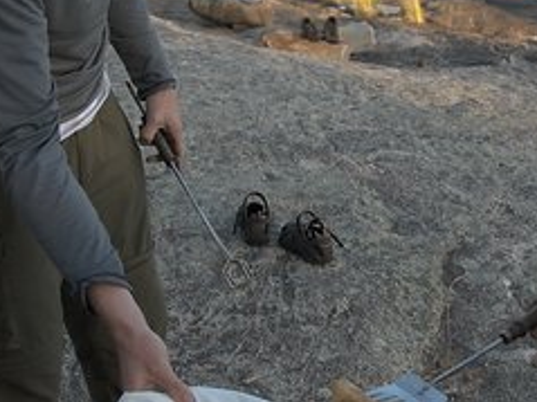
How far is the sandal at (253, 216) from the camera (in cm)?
505.1
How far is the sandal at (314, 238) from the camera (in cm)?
489.1
